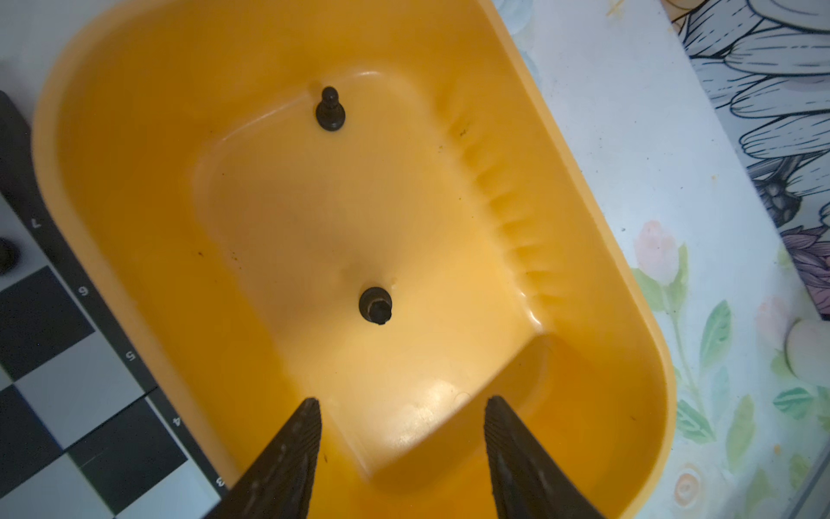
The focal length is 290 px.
Question: With col = int(2 * x / width), which index would the yellow tray at (x=134, y=180) get, column 1 or column 0?
Answer: column 0

Question: To slide the yellow tray at (x=134, y=180) to the nearest side edge of the photo, which way should it move, right or left?
Answer: left

